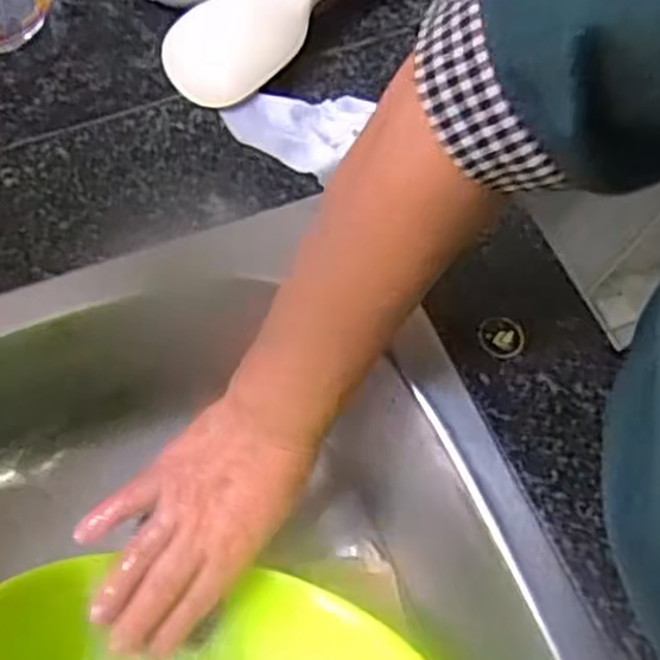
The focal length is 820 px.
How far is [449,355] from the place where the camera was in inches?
18.90

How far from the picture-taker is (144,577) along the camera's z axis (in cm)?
45.1

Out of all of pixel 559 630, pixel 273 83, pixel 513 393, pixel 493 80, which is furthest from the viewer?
pixel 273 83

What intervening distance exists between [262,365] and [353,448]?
0.582 feet

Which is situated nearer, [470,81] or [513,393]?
[470,81]

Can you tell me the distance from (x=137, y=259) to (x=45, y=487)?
0.657 ft

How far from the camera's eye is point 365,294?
0.379 metres

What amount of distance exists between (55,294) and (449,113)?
25.6 centimetres

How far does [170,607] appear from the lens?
455 millimetres

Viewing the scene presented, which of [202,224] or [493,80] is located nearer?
[493,80]

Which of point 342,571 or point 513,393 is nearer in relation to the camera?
point 513,393

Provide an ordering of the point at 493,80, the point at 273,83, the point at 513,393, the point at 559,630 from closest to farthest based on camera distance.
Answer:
the point at 493,80 → the point at 559,630 → the point at 513,393 → the point at 273,83

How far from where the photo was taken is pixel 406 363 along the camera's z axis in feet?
1.580

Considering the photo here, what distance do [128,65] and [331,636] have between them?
38.7 cm

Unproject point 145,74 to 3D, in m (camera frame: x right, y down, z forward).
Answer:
(-0.125, -0.169, 0.537)

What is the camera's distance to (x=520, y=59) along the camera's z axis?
0.962 ft

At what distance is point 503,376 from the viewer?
1.564 feet

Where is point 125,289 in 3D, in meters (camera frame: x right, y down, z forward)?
(-0.122, -0.024, 0.470)

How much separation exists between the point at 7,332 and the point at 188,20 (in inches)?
9.67

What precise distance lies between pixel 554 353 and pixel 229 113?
24.7cm

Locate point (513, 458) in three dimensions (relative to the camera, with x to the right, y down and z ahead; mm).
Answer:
(95, 70, 458)

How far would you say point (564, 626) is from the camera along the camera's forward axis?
42.7 centimetres

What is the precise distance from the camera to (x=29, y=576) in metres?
0.442
